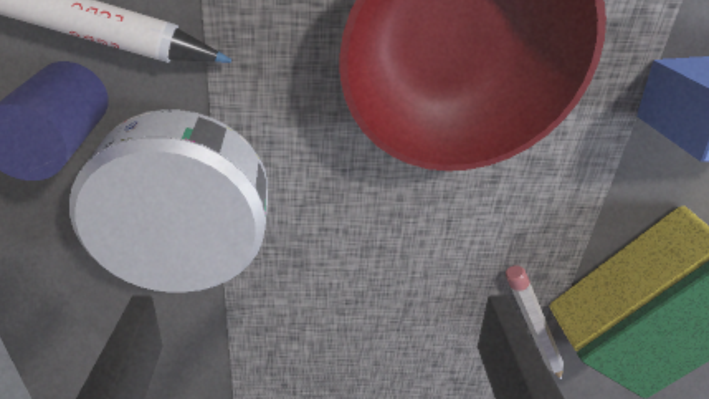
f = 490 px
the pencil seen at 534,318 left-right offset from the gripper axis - Right: 12.6 cm.
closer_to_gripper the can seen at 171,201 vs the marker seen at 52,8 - The can.
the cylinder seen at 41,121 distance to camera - 17.4 cm.
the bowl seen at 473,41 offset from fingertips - Right: 6.6 cm, up: 3.8 cm, forward: 11.8 cm.
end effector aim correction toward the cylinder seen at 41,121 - Left: 10.0 cm, up: 2.2 cm.
